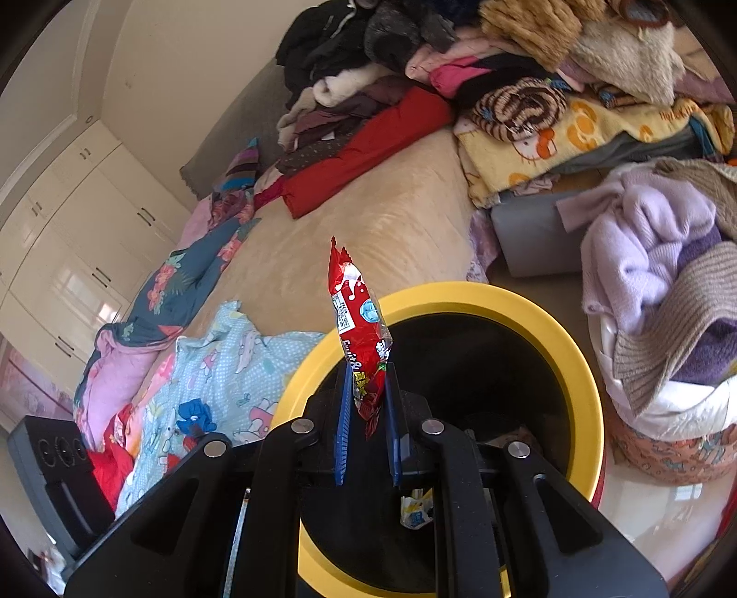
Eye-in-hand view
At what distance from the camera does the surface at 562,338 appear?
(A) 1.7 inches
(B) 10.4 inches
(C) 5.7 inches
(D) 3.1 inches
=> C
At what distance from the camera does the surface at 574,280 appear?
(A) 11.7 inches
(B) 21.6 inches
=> B
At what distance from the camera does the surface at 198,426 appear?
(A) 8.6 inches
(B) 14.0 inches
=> B
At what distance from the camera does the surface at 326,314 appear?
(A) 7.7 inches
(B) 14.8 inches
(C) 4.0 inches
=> B
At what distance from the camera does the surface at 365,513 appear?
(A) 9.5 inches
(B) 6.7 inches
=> A
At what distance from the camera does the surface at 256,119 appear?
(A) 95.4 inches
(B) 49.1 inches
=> B
